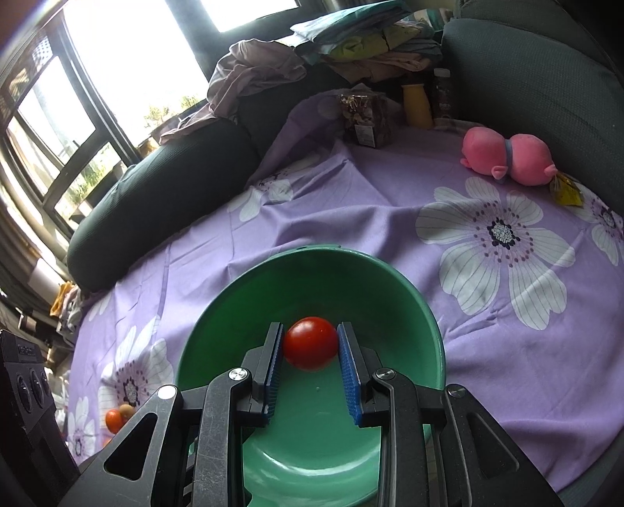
In camera coordinates, pixel 435,423 has a depth of 0.064 meters.
In this photo, of pixel 138,225 and pixel 208,275, the one closer to the camera is pixel 208,275.
Comparing pixel 121,270 and pixel 341,230, the more distant object is pixel 121,270.
The Euclidean distance from pixel 230,186 to pixel 208,275 measures 0.274 meters.
In this image, the depth of pixel 230,186 is roughly 0.538 meters.
Relative to the camera, pixel 357,469 sits at a depth of 0.134 meters.
